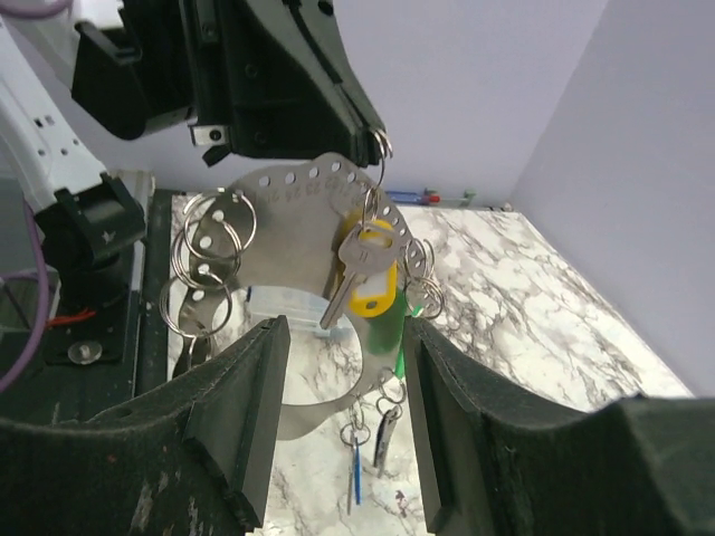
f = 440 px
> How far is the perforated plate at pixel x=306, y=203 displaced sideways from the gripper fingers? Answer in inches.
Just about 0.6 inches to the left.
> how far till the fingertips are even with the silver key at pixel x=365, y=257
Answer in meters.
About 0.035 meters, forward only.
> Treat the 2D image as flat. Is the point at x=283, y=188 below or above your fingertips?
In the 2D image, the point at x=283, y=188 is above the fingertips.
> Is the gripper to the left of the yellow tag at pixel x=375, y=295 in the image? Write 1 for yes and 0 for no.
1
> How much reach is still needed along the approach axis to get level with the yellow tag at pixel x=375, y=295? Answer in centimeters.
Roughly 2.7 centimeters.
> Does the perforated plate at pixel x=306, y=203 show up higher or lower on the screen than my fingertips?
In the image, the perforated plate at pixel x=306, y=203 appears higher than the fingertips.
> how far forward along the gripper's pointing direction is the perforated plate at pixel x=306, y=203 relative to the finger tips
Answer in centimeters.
4.2 centimeters along the approach axis.
